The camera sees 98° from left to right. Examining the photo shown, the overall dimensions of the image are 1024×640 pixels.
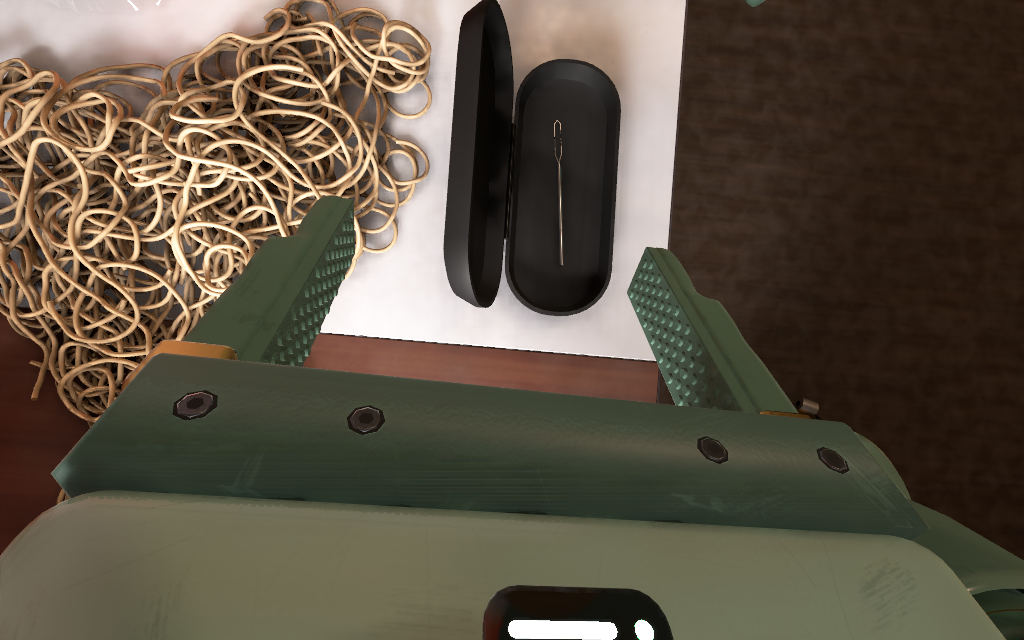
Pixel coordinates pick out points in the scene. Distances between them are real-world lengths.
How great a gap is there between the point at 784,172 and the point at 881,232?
260mm

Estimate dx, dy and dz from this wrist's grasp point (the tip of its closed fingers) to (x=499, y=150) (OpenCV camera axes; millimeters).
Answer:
(-3, -63, 78)

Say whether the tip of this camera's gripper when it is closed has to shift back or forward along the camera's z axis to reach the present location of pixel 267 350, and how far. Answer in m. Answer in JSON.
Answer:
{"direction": "back", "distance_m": 0.068}

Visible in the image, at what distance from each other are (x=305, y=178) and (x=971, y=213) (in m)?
1.41

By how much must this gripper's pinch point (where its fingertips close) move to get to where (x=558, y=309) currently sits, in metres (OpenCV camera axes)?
(0.028, 0.018, 0.084)

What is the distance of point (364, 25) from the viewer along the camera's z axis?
0.25 m

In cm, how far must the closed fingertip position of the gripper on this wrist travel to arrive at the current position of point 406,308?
10.8

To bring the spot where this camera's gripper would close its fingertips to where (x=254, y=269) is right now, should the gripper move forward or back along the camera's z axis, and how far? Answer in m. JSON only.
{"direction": "back", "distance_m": 0.051}

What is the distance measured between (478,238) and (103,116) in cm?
19.7

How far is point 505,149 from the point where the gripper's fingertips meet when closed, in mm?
101

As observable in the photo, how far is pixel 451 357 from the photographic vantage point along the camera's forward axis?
0.795 feet

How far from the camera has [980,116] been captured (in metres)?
1.02

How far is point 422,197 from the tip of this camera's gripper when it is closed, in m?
0.11

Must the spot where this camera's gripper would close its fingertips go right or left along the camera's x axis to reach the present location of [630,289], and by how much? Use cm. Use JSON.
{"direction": "right", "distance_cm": 4.6}

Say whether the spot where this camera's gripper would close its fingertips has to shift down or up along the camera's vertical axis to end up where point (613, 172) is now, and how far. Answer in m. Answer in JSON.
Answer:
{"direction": "up", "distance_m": 0.054}

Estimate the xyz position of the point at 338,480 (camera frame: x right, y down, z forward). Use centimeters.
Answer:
(-2.0, 1.9, 5.2)

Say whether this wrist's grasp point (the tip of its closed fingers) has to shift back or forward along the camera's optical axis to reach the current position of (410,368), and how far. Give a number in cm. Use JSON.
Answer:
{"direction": "forward", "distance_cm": 9.1}

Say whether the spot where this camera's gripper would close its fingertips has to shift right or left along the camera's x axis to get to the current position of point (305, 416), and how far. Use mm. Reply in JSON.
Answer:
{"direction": "left", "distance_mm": 23}

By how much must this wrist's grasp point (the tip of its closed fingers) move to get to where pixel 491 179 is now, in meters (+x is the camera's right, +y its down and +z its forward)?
(-0.007, -0.048, 0.077)

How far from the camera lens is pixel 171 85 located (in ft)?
0.75
